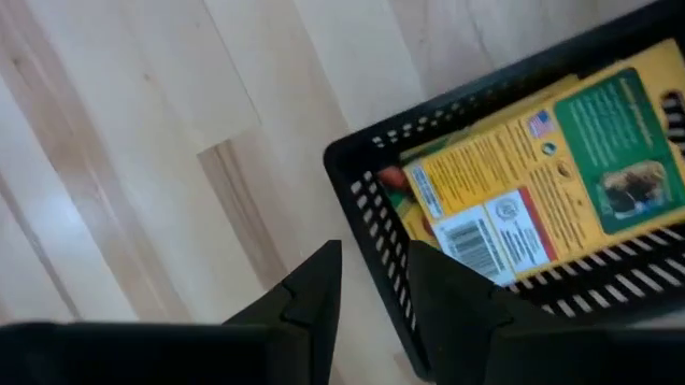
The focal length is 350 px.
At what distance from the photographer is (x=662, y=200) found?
0.145m

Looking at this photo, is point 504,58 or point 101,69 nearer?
point 504,58

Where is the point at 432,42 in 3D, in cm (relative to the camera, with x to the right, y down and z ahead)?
(4.6, -7.6, 17.7)

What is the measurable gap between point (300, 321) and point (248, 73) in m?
0.163

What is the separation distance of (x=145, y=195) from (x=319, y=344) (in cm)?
18.5

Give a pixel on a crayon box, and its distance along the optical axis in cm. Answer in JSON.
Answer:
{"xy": [536, 193], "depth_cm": 15.2}

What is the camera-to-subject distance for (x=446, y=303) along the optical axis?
0.075 meters

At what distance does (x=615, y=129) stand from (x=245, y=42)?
0.587 ft

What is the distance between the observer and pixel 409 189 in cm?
16.7

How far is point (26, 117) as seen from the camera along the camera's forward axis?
0.691ft

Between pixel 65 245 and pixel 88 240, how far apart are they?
0.71 inches

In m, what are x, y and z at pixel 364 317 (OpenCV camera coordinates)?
(0.013, 0.075, 0.209)

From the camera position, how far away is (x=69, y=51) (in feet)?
0.656

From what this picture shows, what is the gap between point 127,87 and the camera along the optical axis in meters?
0.200

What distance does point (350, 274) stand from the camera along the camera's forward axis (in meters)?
0.205

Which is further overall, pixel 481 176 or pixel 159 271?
pixel 159 271

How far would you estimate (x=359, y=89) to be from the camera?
0.608 feet

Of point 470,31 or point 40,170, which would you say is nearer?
point 470,31
